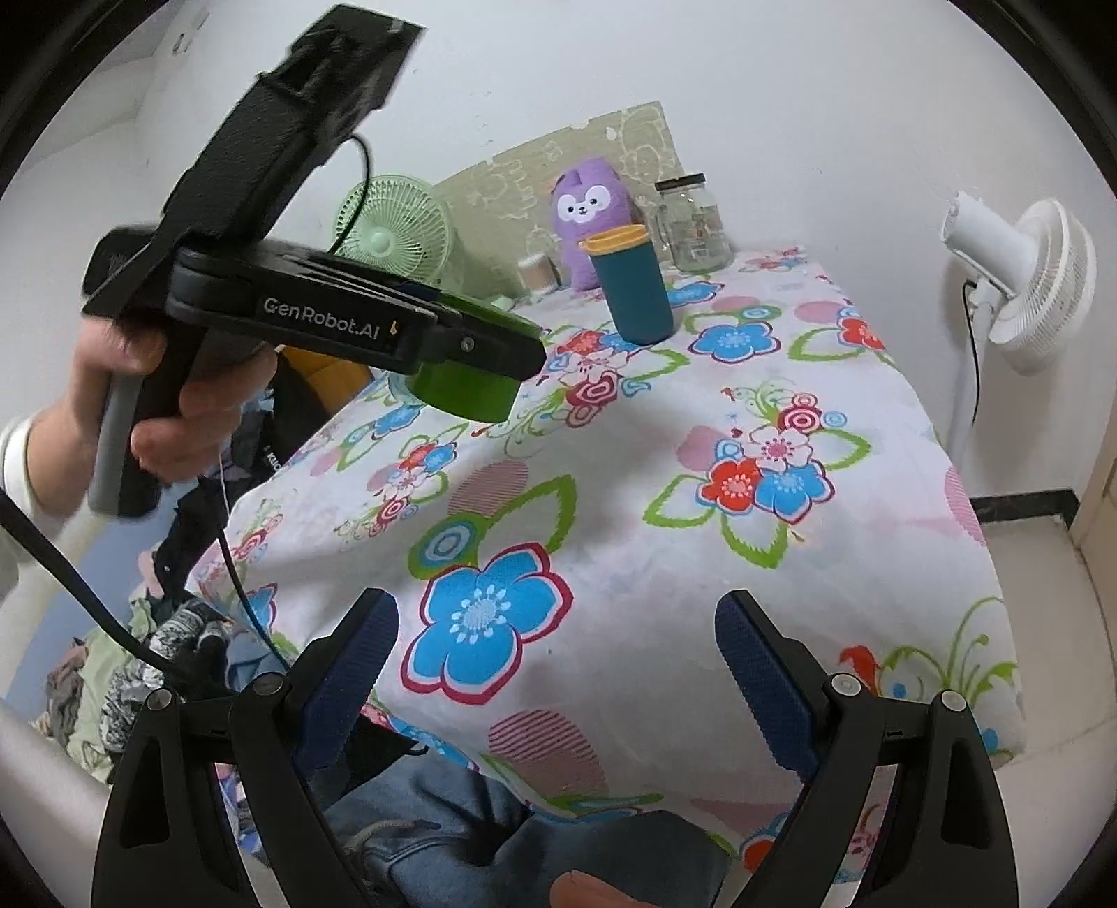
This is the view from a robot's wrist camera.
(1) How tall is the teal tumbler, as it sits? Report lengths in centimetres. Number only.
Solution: 10.1
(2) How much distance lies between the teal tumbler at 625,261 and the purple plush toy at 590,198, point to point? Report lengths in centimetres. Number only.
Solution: 33.8
